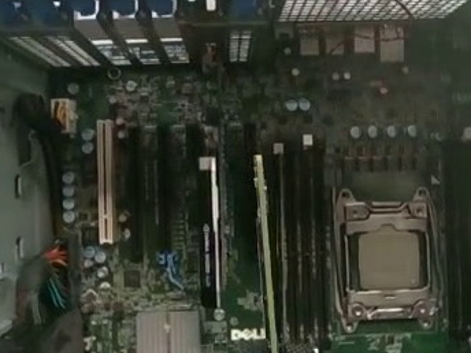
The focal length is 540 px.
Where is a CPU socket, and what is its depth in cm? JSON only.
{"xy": [385, 240], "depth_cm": 38.5}
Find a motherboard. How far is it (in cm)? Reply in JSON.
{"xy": [363, 123], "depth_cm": 39.4}
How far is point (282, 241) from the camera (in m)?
0.39
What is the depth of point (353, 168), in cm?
39.0
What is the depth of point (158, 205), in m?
0.39
